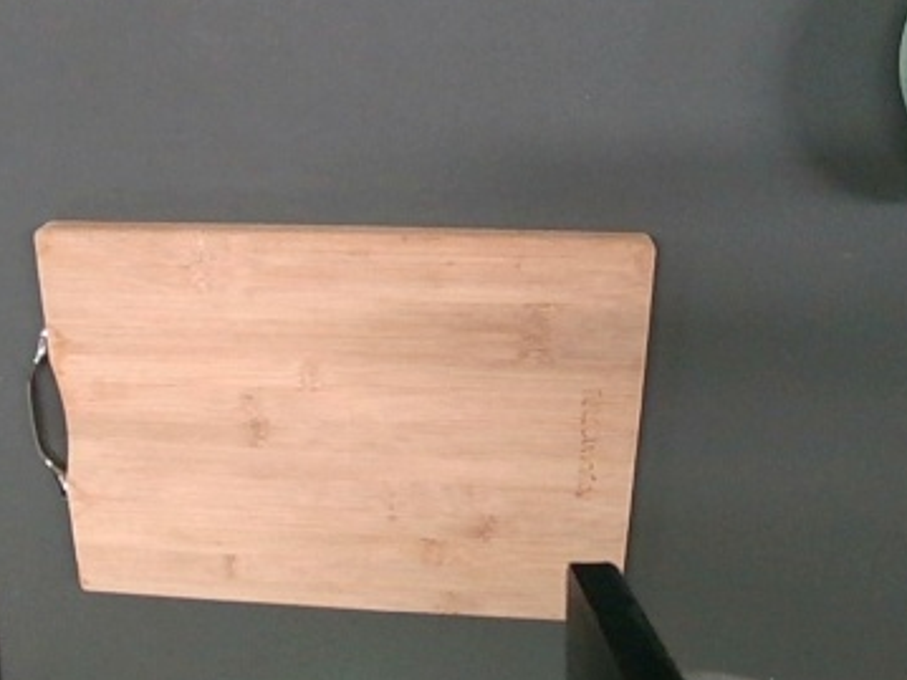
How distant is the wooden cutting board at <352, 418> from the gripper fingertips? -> Looks like 0.387 meters.
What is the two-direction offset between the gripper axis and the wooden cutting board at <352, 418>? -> It's 0.013 meters right and 0.061 meters down in the gripper's frame.
